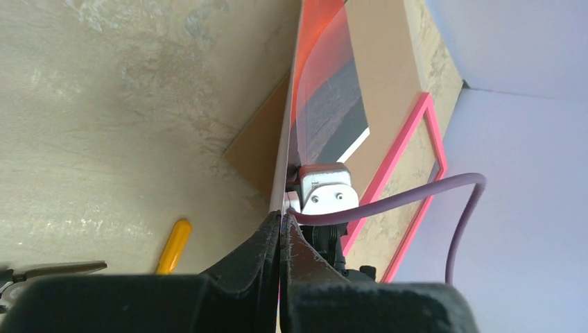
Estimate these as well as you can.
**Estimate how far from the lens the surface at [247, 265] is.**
Roughly 0.081 m

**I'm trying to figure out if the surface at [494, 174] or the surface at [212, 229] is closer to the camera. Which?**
The surface at [212, 229]

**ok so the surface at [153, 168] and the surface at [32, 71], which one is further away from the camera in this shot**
The surface at [153, 168]

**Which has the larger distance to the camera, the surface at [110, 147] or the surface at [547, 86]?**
The surface at [547, 86]

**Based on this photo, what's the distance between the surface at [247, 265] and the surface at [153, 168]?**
Roughly 0.239 m

